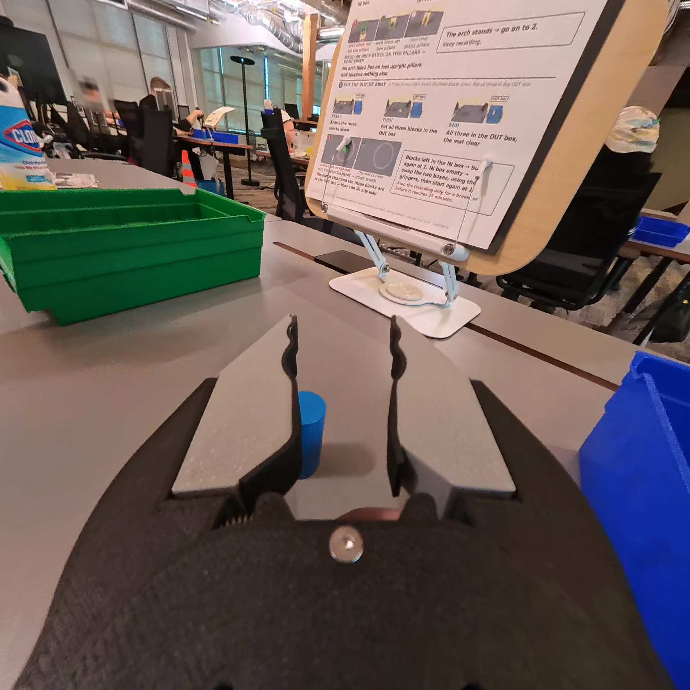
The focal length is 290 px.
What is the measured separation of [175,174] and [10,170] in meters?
3.570

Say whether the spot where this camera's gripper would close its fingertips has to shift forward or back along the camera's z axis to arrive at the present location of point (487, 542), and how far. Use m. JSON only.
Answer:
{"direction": "back", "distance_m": 0.103}

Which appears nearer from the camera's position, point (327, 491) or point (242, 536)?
point (242, 536)

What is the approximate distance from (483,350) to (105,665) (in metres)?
0.412

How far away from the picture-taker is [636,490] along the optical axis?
0.160m

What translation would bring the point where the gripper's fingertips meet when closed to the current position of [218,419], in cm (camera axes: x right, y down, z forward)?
(-3.3, 3.4, -7.5)

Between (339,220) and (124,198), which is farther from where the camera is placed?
(124,198)

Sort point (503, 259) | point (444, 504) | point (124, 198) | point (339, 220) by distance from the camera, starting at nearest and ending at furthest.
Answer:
1. point (444, 504)
2. point (503, 259)
3. point (339, 220)
4. point (124, 198)

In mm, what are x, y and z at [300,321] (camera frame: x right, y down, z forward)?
(-60, -32, 395)

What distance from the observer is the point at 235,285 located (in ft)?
1.510

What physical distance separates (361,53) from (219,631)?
1.686 ft

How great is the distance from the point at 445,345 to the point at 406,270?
0.895ft

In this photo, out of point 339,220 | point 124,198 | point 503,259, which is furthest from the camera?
point 124,198

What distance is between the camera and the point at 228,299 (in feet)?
1.373

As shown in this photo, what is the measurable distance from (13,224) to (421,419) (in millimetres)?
586

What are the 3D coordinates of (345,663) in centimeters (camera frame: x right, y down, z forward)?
(0.0, 4.2, 3.8)

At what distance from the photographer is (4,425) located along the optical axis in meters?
0.220

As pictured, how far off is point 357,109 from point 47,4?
8102mm

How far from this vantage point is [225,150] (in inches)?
154.06

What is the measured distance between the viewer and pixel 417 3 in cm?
31.2

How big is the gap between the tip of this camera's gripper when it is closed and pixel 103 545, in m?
0.120

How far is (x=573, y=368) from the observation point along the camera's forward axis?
0.378 m

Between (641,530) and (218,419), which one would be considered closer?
(218,419)

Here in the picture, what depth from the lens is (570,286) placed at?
1592 millimetres

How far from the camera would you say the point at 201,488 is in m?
0.062

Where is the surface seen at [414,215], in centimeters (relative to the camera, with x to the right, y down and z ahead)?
(8.1, -15.1, 33.7)

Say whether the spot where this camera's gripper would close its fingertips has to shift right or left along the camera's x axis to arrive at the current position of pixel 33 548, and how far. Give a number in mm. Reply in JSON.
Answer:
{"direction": "left", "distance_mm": 174}
